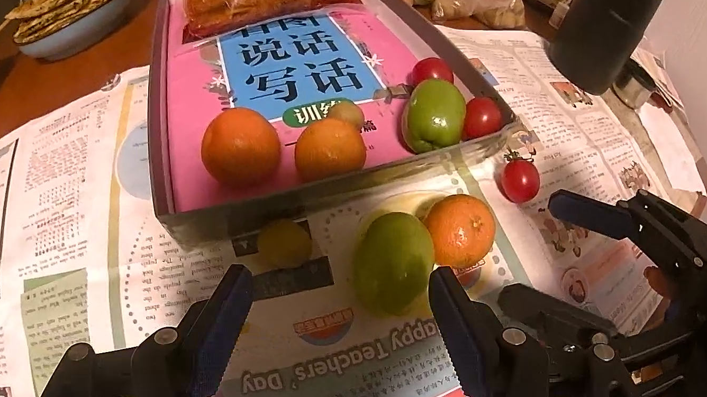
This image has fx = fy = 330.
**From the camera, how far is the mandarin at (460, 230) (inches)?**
around 6.2 in

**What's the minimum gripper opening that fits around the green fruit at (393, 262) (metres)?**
around 0.038 m

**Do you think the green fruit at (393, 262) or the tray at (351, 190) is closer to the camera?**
the green fruit

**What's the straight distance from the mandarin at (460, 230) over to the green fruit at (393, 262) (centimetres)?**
around 4.2 cm

